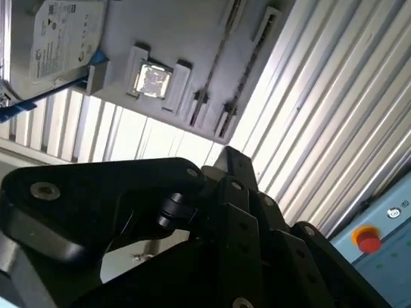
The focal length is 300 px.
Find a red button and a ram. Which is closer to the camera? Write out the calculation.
Red button: at (367, 240), depth ≈ 38.5 cm
Ram: at (212, 73), depth ≈ 32.8 cm
Compare the depths: 32.8 < 38.5
Answer: ram
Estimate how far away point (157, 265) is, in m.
0.073
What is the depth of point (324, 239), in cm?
11.6
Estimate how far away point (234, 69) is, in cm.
32.5
